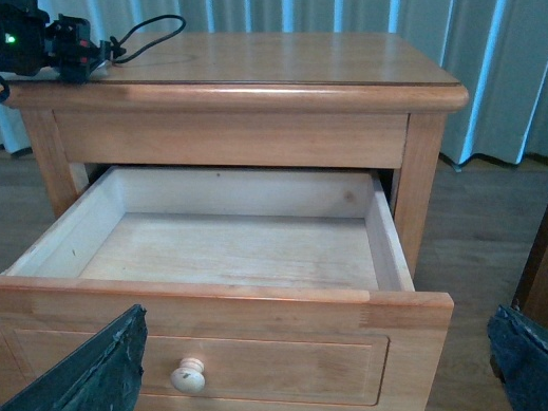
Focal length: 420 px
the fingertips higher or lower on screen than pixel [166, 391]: higher
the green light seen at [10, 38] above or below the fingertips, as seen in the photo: above
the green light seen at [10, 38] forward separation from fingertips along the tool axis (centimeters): 31.9
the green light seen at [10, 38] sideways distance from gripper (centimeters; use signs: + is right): -24.3
